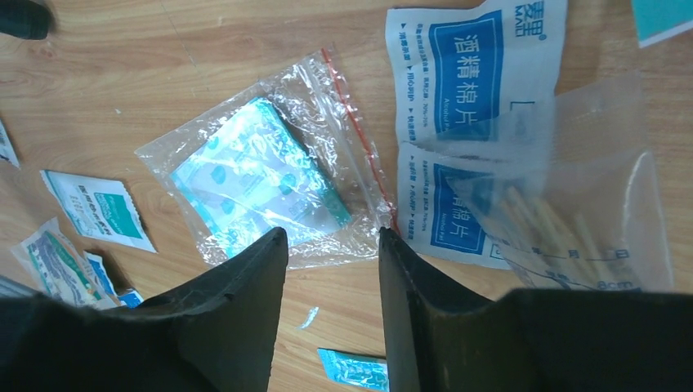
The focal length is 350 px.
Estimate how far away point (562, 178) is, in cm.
10.9
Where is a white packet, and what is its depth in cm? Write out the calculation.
Position in the image: (475, 57)
Edge pixels: (394, 76), (560, 60)
Size in pixels = sqrt((560 - 394)^2 + (76 - 60)^2) = 167 px
Real size: about 4.8 cm
Distance = focal length * real size / size in pixels = 350 * 4.8 / 167 = 10.1 cm
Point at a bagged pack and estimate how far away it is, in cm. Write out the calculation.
Position in the image: (268, 165)
Edge pixels: (231, 98), (316, 265)
Size in pixels = sqrt((316 - 231)^2 + (265 - 98)^2) = 187 px
Real size: about 9.0 cm
Distance = focal length * real size / size in pixels = 350 * 9.0 / 187 = 16.8 cm
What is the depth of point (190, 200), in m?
0.193
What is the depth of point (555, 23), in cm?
9.0
